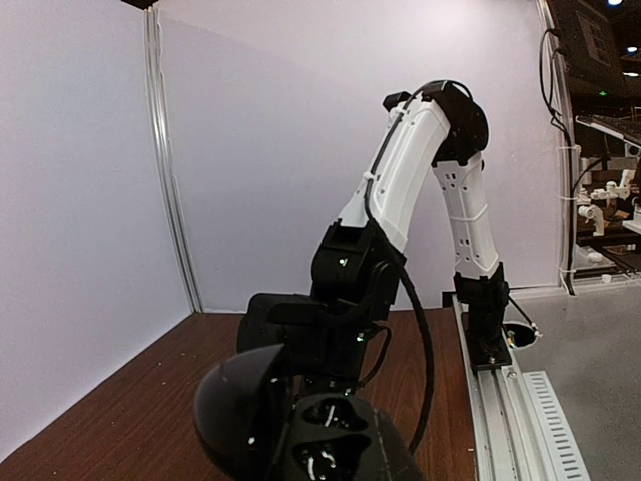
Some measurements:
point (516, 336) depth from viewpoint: 0.538 meters
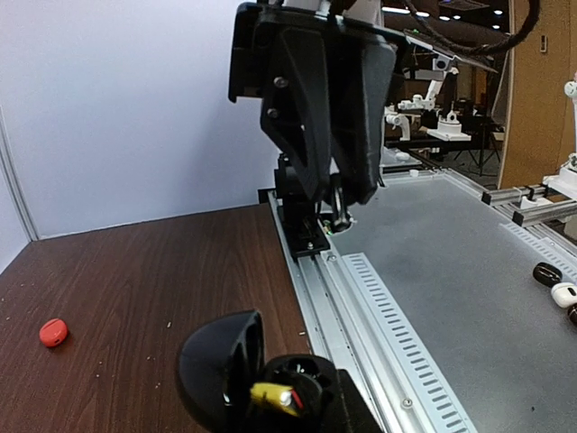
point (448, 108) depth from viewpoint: 1.122 meters
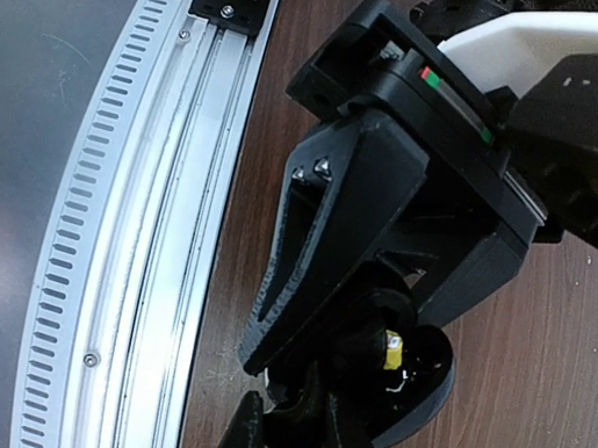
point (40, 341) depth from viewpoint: 0.234 meters
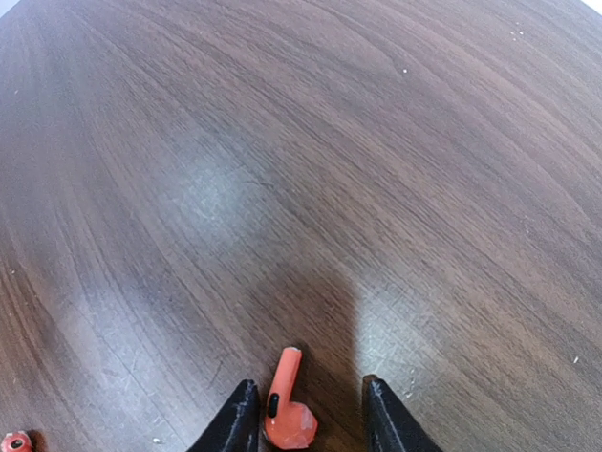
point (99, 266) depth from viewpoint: 0.120 meters
